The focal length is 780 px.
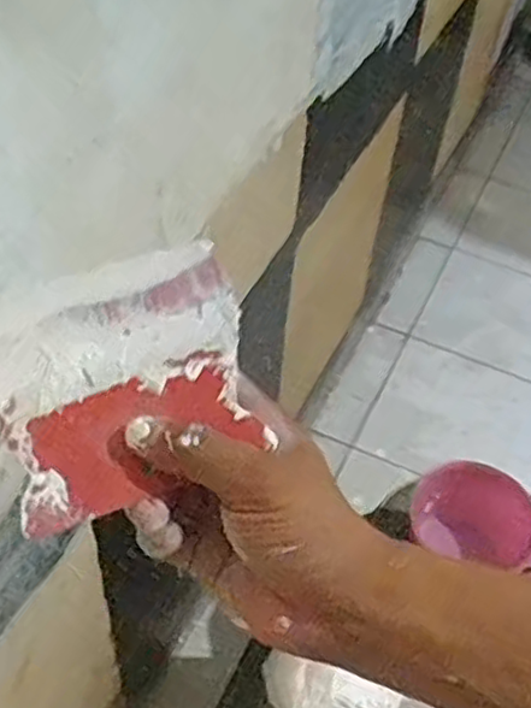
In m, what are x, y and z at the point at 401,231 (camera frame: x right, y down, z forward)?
(0.260, -0.232, 1.502)

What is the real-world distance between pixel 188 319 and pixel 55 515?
0.101 m

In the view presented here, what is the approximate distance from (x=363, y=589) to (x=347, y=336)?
41.37 inches

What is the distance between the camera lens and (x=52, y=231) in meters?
0.411

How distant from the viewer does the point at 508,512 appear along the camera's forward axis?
33.00 inches

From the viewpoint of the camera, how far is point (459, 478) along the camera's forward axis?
2.790 ft

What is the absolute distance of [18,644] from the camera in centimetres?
72.4

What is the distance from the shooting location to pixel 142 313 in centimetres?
34.5

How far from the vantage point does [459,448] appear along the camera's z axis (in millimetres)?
1289

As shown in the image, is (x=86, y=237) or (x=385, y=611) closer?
(x=385, y=611)

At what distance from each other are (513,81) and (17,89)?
6.019 ft

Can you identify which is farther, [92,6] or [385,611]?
[92,6]

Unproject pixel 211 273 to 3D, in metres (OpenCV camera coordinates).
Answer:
(-0.024, -0.036, 0.356)

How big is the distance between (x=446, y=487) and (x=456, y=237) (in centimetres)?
79.7

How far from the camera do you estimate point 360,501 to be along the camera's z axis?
120.5cm

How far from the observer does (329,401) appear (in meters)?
1.295

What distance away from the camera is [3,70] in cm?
33.4

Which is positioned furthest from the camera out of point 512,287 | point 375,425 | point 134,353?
point 512,287

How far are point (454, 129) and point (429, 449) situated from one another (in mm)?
569

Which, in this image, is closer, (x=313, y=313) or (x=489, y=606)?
(x=489, y=606)

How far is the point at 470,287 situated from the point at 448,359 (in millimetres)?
246

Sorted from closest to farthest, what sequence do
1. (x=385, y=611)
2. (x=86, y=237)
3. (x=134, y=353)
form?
1. (x=385, y=611)
2. (x=134, y=353)
3. (x=86, y=237)

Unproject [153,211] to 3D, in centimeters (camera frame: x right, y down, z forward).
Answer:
(-7.2, -9.2, 51.2)
